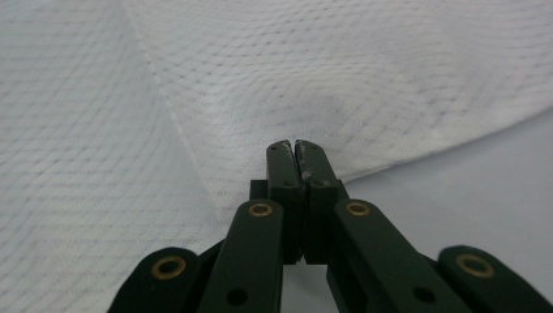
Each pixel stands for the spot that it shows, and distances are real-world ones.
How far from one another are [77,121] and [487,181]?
0.598 ft

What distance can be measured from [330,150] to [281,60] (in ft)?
0.20

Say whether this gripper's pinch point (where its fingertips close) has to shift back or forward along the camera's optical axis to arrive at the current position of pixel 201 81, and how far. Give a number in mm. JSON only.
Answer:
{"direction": "forward", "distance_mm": 29}

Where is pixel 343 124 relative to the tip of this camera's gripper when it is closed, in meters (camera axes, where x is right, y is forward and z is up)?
(0.019, 0.005, 0.020)

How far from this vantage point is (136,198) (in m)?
0.12

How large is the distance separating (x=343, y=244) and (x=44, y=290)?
0.12 meters

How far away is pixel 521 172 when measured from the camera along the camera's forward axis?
10.5cm

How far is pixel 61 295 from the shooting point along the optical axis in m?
0.10

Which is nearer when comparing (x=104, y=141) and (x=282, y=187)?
(x=282, y=187)

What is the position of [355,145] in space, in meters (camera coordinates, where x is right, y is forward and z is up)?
(0.030, 0.108, 0.004)

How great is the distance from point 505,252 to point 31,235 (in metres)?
0.18

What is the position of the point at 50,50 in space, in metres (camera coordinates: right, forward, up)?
(-0.132, 0.164, 0.062)

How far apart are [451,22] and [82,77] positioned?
0.19 meters

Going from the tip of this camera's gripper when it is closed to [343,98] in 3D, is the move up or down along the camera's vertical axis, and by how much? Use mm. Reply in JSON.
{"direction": "up", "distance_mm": 32}

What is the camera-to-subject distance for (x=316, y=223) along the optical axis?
76mm

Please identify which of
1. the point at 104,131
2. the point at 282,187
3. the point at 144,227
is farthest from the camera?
the point at 104,131

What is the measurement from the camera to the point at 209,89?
0.14m

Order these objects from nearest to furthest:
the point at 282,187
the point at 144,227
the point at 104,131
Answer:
1. the point at 282,187
2. the point at 144,227
3. the point at 104,131

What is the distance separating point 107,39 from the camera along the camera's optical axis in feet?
0.54

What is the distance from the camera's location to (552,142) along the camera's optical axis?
4.26 inches

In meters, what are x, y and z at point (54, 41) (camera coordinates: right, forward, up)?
(-0.132, 0.167, 0.068)

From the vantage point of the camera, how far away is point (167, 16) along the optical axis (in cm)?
16.6

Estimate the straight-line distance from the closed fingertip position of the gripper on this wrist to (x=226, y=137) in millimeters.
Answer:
38

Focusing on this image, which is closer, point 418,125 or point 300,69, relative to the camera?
point 418,125

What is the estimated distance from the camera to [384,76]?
13.0 centimetres

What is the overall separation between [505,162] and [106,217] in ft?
0.52
